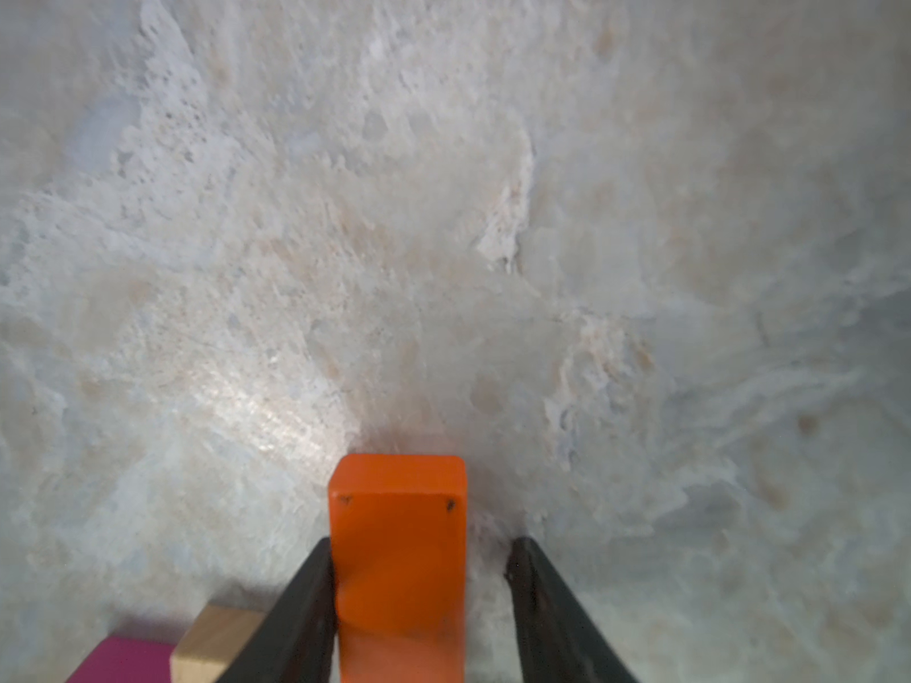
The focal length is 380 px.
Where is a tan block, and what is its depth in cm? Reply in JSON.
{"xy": [218, 634], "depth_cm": 9.9}
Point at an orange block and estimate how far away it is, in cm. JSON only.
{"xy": [397, 499], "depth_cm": 7.7}
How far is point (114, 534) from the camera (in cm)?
10.5
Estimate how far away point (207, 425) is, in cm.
9.7
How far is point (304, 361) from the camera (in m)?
0.09
